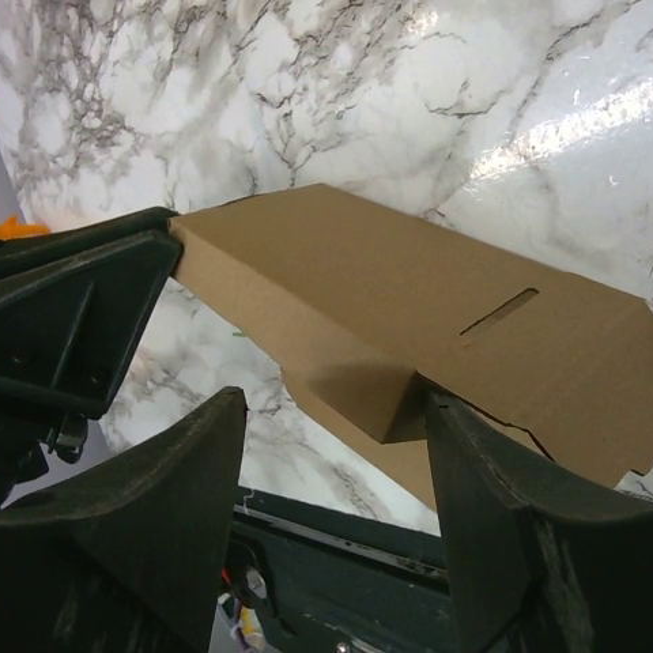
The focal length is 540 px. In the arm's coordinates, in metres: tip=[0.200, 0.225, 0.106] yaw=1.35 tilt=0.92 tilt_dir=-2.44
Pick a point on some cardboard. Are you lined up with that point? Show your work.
Cardboard: pixel (369, 299)
Where the gripper would land if lowered straight down: (351, 392)
Gap right in the image ≈ -0.012 m, after correcting for the viewing angle (in raw pixels, the point is right of the landing spot)
Gap up in the image ≈ 0.020 m
Image right, in the arm's axes = (cos(yaw), sin(yaw)) = (cos(1.35), sin(1.35)) = (0.219, 0.976)
Image up, in the arm's axes = (-sin(yaw), cos(yaw)) = (-0.976, 0.219)
Move = gap right * image right + gap up * image up = -0.012 * (0.219, 0.976) + 0.020 * (-0.976, 0.219) = (-0.022, -0.007) m
Target = tip + move = (0.200, 0.225) + (-0.022, -0.007) = (0.178, 0.218) m
Length of the move = sqrt((-0.022)^2 + (-0.007)^2) = 0.023 m
Lined up (within 0.02 m)? 0.023 >= 0.02, so no
